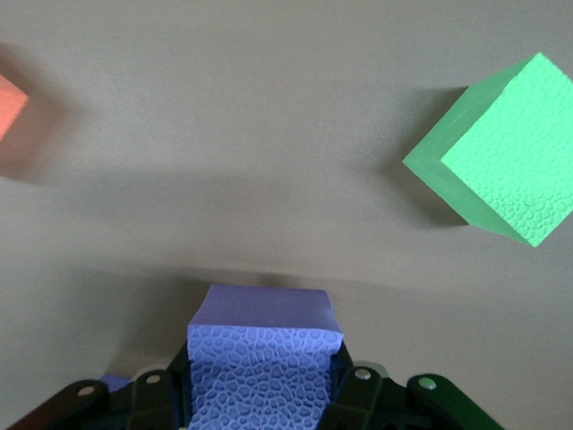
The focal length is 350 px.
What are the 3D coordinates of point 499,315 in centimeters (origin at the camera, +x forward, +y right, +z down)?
(22.2, 13.6, 6.4)

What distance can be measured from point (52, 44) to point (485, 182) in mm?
254

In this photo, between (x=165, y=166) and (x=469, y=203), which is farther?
(x=165, y=166)

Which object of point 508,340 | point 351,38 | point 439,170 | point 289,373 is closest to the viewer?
point 289,373

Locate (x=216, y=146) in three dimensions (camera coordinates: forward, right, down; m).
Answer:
(0.213, -0.045, -0.043)

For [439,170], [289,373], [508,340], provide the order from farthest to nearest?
[508,340] → [439,170] → [289,373]

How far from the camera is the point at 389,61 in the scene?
20.4 centimetres

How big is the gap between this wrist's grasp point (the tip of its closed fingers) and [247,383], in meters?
0.036

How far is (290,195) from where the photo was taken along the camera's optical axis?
216 millimetres

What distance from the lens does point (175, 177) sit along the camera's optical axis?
216 millimetres

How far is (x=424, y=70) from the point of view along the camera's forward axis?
204 millimetres

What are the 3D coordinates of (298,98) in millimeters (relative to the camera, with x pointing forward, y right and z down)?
(208, 6, -71)

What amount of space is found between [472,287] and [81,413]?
0.215 metres

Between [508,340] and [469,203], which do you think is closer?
[469,203]

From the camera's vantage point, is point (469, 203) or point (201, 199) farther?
point (201, 199)

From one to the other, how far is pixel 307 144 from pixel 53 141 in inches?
6.29

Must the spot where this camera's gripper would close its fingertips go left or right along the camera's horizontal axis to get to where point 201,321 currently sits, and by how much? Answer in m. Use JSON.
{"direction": "left", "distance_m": 0.022}

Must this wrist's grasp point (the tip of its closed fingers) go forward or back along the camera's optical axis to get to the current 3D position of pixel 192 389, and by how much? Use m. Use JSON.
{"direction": "back", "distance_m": 0.032}

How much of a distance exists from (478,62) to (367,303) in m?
0.161

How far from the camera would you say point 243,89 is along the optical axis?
0.684ft

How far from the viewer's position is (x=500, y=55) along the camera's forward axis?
0.202 m

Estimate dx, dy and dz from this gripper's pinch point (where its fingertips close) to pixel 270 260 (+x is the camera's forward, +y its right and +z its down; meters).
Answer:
(0.057, -0.001, -0.032)

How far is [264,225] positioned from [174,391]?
0.119m

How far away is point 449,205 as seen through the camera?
21.4 centimetres

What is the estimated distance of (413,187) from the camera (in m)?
0.213

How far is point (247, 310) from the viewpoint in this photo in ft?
0.476
